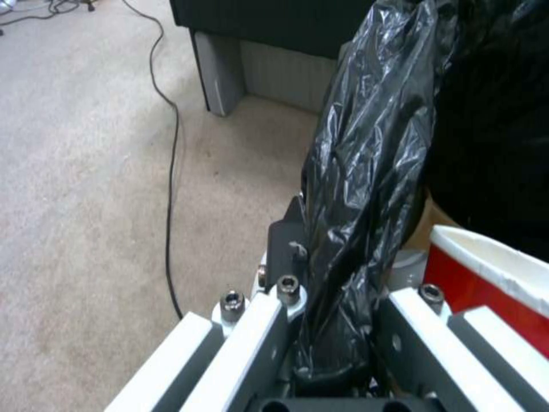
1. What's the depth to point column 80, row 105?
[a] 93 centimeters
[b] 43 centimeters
a
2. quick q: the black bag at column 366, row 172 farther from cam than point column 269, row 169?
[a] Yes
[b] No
b
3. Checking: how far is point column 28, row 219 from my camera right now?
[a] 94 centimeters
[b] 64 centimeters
b
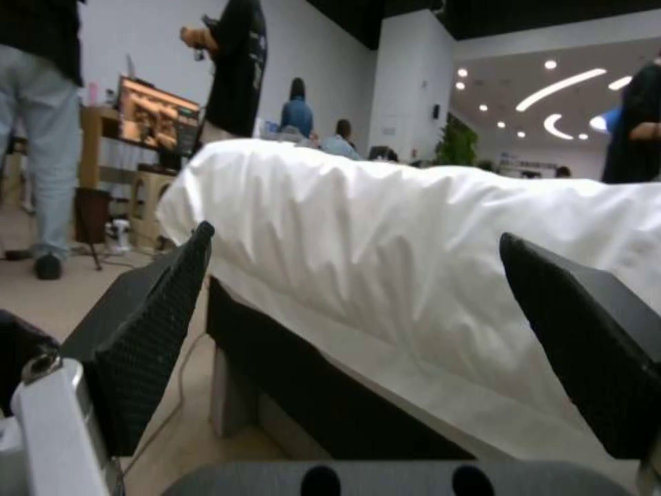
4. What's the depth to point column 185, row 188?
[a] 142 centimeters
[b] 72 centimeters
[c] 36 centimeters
b
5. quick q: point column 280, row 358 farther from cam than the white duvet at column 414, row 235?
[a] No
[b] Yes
b
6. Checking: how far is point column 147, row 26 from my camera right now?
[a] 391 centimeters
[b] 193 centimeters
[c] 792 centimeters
a
